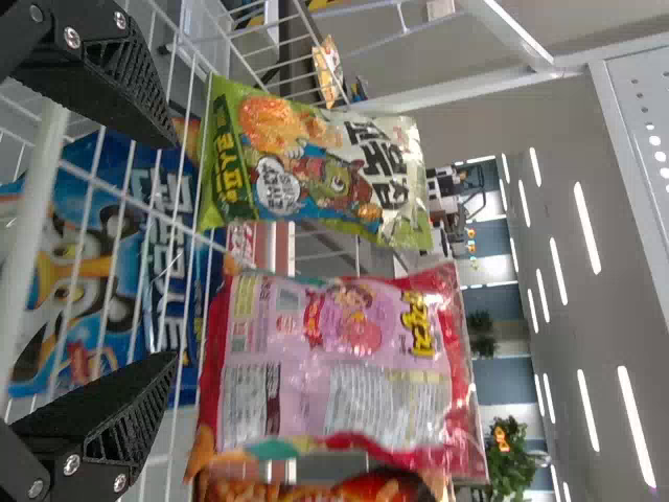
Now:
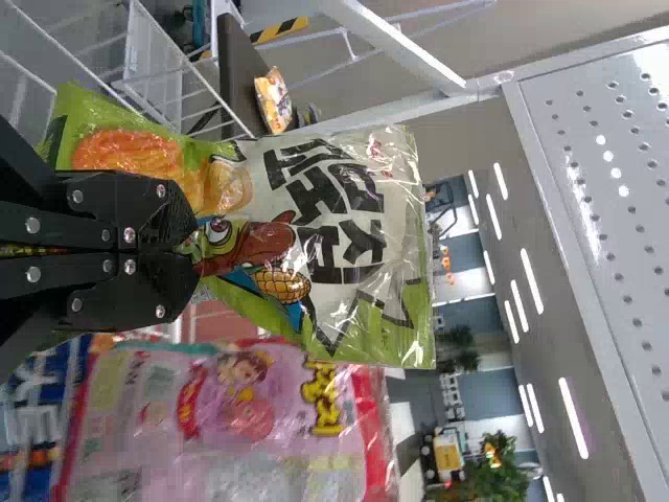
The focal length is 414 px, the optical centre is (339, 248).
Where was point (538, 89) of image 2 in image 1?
[624, 69]
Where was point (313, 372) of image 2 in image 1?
[409, 305]
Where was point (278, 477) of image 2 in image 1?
[384, 384]
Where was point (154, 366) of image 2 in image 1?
[280, 288]
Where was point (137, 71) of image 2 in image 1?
[190, 35]
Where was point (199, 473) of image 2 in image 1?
[325, 372]
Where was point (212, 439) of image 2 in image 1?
[333, 348]
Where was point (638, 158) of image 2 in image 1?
out of view
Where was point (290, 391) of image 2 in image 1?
[392, 318]
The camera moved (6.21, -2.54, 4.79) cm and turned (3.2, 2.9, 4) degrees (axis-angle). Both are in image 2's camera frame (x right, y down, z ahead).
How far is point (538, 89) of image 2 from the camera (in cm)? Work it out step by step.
Match in image 1: (624, 69)
Lens distortion: small
Without the rotation = (624, 69) rotated by (-3.2, -2.9, -4) degrees = (577, 83)
Disparity in x = 577 - 538 = 39 px
Pixels from centre = 577 - 339 = 238 px
Depth = (focal length * move right - pixels from centre * move ahead) / disparity = (414 * 6.21 - 238 * 4.79) / 39 = (2570.94 - 1140.02) / 39 = 1430.92 / 39 = 36.7 cm
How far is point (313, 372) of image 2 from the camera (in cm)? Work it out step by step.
Match in image 1: (409, 305)
Lens distortion: small
Without the rotation = (409, 305) rotated by (-3.2, -2.9, -4) degrees = (393, 324)
Disparity in x = 393 - 313 = 80 px
Pixels from centre = 393 - 339 = 54 px
Depth = (focal length * move right - pixels from centre * move ahead) / disparity = (414 * 6.21 - 54 * 4.79) / 80 = (2570.94 - 258.66) / 80 = 2312.28 / 80 = 28.9 cm
